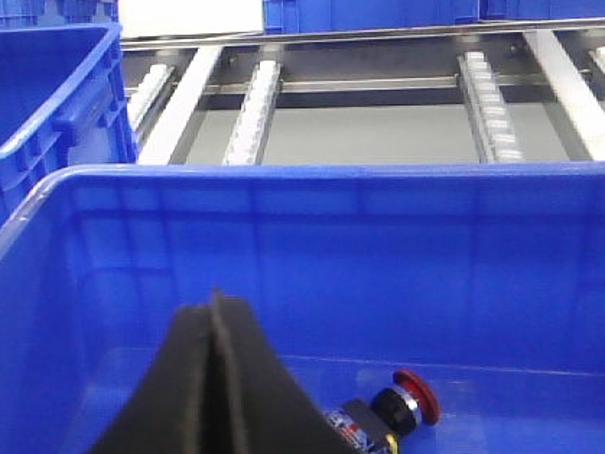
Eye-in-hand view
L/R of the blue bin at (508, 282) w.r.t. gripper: right
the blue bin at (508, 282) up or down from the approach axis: down
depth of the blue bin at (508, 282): 46 cm
